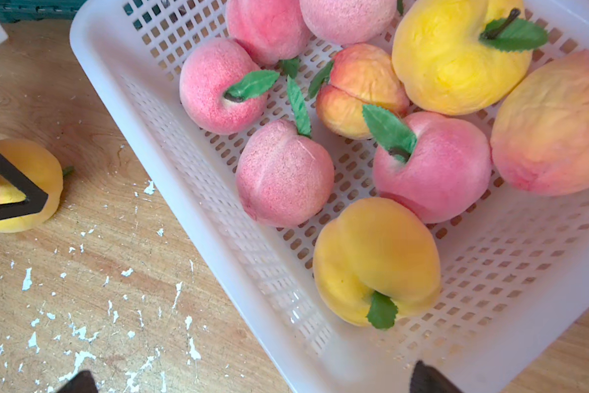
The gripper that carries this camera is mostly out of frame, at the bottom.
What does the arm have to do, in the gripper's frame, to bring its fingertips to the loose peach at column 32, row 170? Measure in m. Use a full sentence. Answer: The TCP reaches the loose peach at column 32, row 170 after a tool-frame translation of 0.194 metres left, 0.021 metres down and 0.202 metres forward.
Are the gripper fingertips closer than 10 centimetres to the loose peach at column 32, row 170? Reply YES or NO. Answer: NO.
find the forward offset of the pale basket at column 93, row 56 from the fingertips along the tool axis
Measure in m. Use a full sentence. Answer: Looking down the gripper's axis, the fingertips are behind the pale basket at column 93, row 56 by 0.205 metres.
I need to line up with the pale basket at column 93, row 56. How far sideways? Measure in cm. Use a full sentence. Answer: The lateral move that lines the hand up with the pale basket at column 93, row 56 is 12.5 centimetres left.
